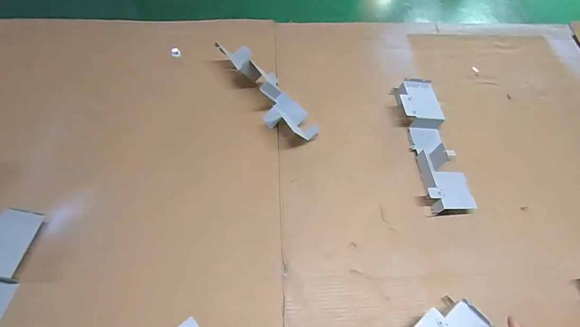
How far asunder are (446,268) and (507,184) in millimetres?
238

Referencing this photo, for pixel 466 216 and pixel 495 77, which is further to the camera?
pixel 495 77

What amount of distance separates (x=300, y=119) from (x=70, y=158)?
0.49 meters

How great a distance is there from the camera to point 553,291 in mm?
584

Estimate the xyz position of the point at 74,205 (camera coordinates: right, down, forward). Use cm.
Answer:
(-41.1, 7.9, 63.2)

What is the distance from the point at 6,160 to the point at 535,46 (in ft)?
4.34

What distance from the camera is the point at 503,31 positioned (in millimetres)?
927

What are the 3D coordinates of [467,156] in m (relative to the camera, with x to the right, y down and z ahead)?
(0.386, -0.014, 0.720)

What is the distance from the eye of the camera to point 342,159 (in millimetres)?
697

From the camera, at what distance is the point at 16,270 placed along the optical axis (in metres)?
0.55

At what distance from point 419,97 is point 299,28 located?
1.233 ft

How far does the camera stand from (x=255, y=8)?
2426 millimetres

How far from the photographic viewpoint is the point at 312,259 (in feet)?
1.99

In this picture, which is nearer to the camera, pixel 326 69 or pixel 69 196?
pixel 69 196

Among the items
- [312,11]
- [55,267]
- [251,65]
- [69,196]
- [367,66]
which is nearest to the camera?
[55,267]

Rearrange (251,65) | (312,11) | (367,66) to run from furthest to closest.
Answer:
1. (312,11)
2. (367,66)
3. (251,65)

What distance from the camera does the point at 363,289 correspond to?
580 mm

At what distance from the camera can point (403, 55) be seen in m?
0.89

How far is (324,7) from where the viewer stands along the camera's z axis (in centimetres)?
250.9

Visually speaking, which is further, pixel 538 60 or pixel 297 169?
pixel 538 60

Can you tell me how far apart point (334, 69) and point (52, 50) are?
2.441 feet

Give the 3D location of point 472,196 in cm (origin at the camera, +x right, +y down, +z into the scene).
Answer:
(35.6, 6.5, 64.7)

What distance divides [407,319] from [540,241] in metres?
0.31
